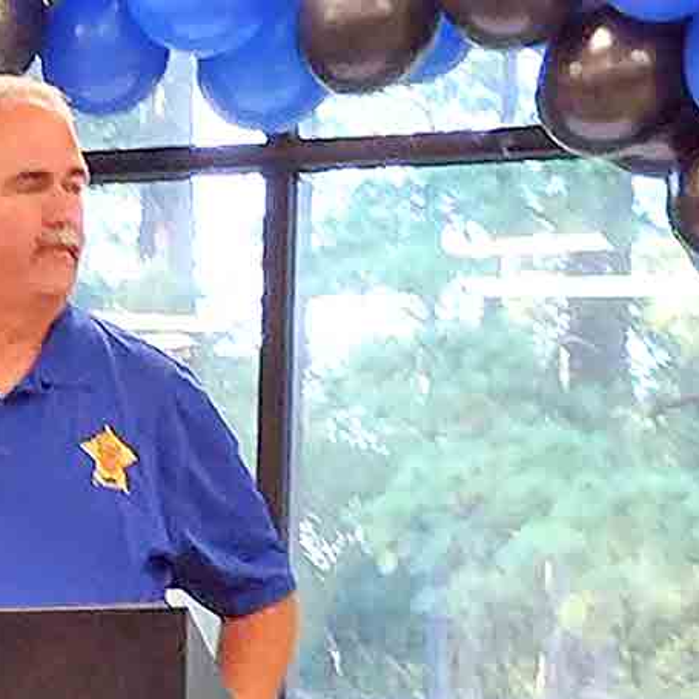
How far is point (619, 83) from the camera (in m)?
5.280
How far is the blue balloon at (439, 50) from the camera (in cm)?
573.0
